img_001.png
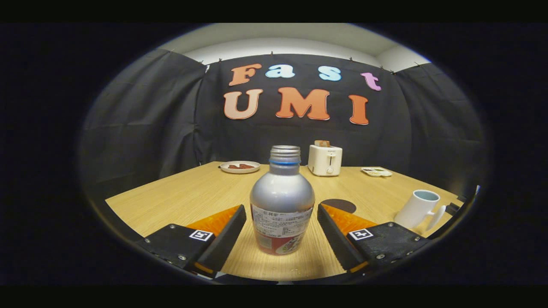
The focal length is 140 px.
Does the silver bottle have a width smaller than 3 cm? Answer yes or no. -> No.
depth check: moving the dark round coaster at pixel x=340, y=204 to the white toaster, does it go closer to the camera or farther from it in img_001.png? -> Farther.
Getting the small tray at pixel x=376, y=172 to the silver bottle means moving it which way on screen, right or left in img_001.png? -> Left.
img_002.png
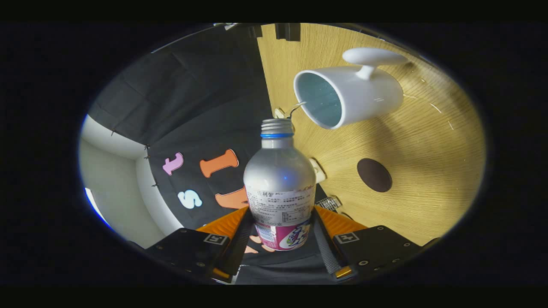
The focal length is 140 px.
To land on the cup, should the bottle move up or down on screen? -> Up.
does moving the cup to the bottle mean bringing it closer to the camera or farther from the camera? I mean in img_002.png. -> Farther.
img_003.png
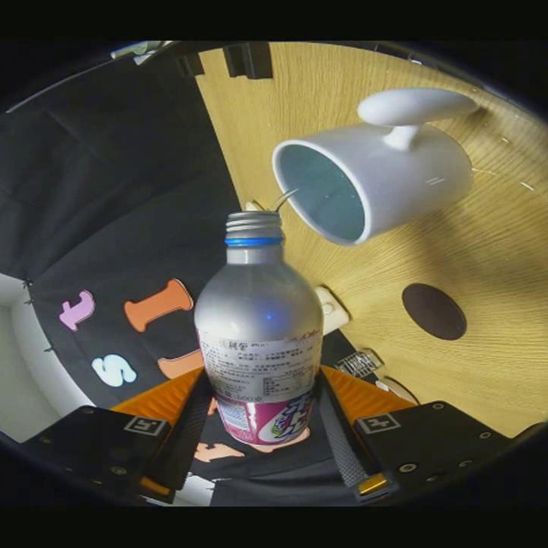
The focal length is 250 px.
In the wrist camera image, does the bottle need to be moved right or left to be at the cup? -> Right.
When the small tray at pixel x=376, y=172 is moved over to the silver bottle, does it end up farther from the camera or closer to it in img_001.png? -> Closer.
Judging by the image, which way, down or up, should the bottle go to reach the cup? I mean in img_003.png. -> Up.
